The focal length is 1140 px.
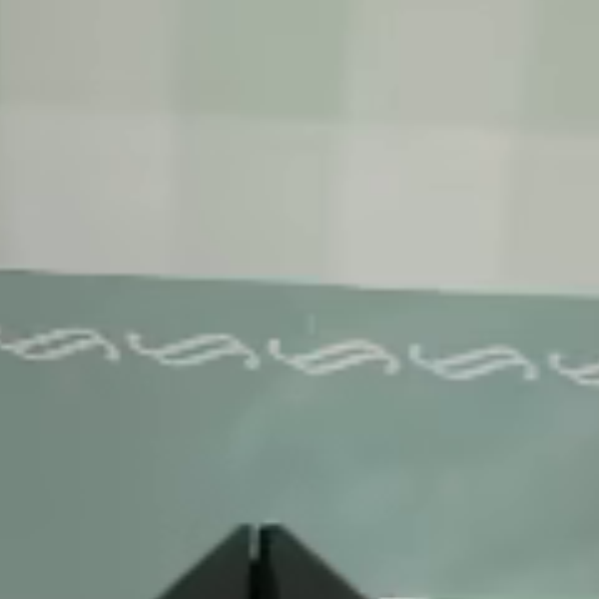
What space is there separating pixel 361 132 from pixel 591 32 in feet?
0.193

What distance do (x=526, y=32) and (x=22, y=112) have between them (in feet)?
0.403

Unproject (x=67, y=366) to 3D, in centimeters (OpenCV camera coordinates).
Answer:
(-6.2, 1.8, 30.3)

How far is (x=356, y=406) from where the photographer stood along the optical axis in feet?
1.023

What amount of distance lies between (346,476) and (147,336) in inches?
2.71

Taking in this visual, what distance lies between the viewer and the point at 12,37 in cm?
27.1

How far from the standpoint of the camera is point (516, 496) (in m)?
0.324

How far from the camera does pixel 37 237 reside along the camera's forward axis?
0.950ft

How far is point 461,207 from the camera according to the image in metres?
0.293

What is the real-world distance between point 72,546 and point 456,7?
178 millimetres

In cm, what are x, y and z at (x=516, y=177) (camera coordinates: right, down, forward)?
(5.4, -3.1, 29.1)

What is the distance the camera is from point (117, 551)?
32.2 centimetres

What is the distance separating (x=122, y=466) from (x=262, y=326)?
56 mm

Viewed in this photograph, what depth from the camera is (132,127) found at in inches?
11.06

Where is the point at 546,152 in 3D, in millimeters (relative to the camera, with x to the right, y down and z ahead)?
(61, -37, 289)

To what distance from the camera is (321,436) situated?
1.030 feet

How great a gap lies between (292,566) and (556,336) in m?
0.156

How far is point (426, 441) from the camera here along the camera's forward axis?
1.039ft
